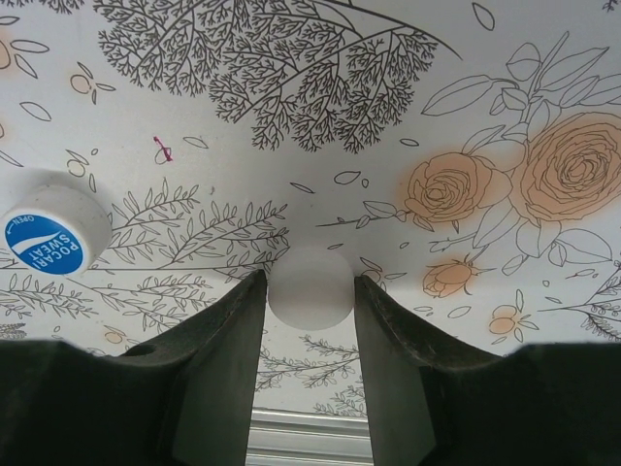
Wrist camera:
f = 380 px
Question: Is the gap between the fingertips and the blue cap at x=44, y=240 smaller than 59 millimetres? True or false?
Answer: false

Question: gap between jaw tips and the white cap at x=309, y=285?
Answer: I estimate 1.0 centimetres.

